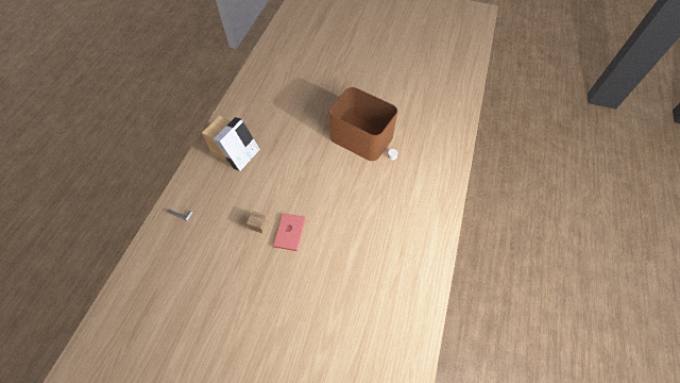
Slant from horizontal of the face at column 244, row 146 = 72 deg
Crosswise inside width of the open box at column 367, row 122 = 9.3 centimetres
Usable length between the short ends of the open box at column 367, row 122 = 12.4 centimetres
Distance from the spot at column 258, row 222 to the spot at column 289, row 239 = 6.8 centimetres
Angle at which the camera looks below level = 59 deg
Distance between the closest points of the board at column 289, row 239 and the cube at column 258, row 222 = 2.5 centimetres
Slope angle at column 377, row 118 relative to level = 89 deg
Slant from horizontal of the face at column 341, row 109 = 90 deg
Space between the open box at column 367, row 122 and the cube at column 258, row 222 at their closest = 23.8 centimetres
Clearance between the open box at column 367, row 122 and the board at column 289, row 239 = 19.3 centimetres
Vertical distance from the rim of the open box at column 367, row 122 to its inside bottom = 8.6 centimetres
